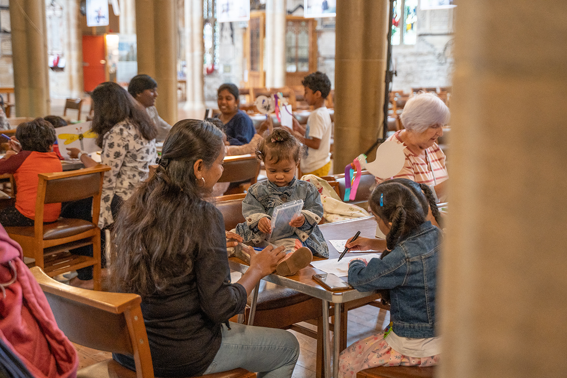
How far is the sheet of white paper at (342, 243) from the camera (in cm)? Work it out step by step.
Edge pixels: (328, 240), (380, 251)
True span ≈ 24.1 cm
Span in the image = sqrt((380 - 328)^2 + (251 - 240)^2) = 53 px
Focal length ≈ 560 px
Distance from the camera = focal length * true span / span in the image = 560 * 24.1 / 53 = 254.6 cm
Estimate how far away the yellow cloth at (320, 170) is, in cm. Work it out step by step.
Edge pixels: (303, 174), (331, 161)
True span ≈ 29.8 cm
Span in the image = sqrt((331 - 303)^2 + (174 - 161)^2) = 31 px
Distance from the camera = focal length * true span / span in the image = 560 * 29.8 / 31 = 538.3 cm
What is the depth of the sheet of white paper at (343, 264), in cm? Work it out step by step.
Edge pixels: (310, 264), (379, 255)
True span ≈ 27.4 cm
Span in the image = sqrt((379 - 310)^2 + (264 - 255)^2) = 70 px
Distance from the camera = focal length * true span / span in the image = 560 * 27.4 / 70 = 219.2 cm
